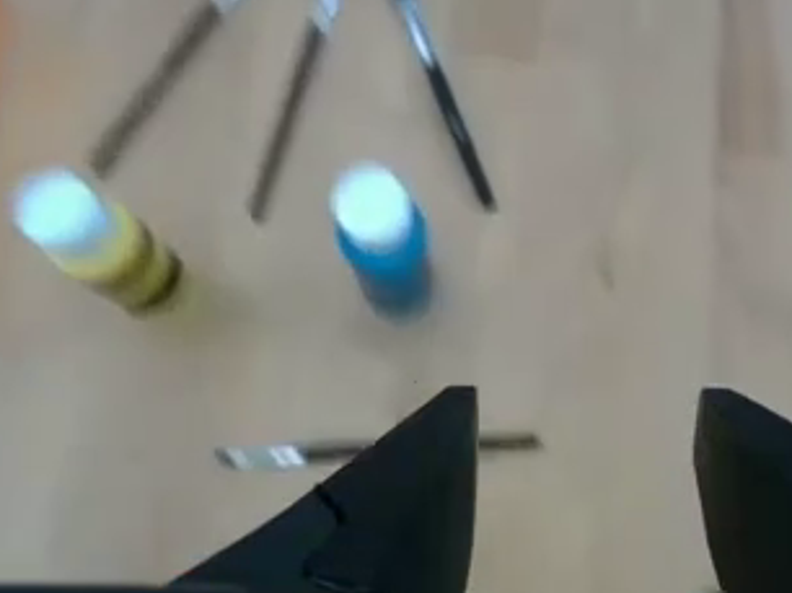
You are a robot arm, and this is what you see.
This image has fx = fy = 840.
1. is a 6 cm opening between the fingers wide enough for the small paint bottle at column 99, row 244? Reply YES or NO.
YES
2. To be horizontally centred in the wrist-camera photo, does the small paint bottle need to move right or left?
right
